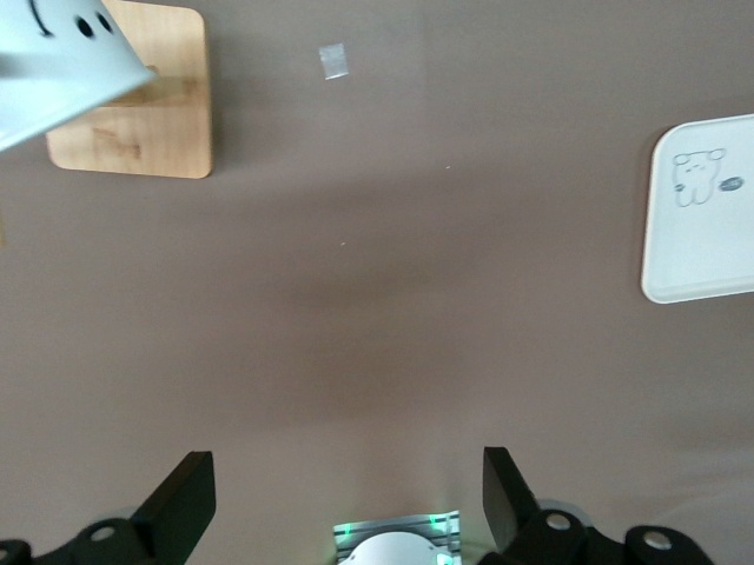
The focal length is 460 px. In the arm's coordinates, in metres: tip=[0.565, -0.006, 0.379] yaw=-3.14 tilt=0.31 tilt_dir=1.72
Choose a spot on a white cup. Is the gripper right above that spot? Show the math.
White cup: pixel (68, 61)
Going straight down, the gripper lands at: (355, 213)
Error right in the picture ≈ -0.130 m
Error up in the picture ≈ 0.139 m
Picture right, in the arm's axes = (cos(yaw), sin(yaw)) = (cos(-3.14), sin(-3.14)) = (-1.000, -0.002)
Picture up, in the arm's axes = (-sin(yaw), cos(yaw)) = (0.002, -1.000)
Move = error right × picture right + error up × picture up = -0.130 × (-1.000, -0.002) + 0.139 × (0.002, -1.000) = (0.130, -0.139) m
New position = tip + move = (0.565, -0.006) + (0.130, -0.139) = (0.695, -0.145) m
Distance to move = √(0.130² + (-0.139)²) = 0.190 m
Lined up (within 0.02 m)? 0.190 ≥ 0.02, so no
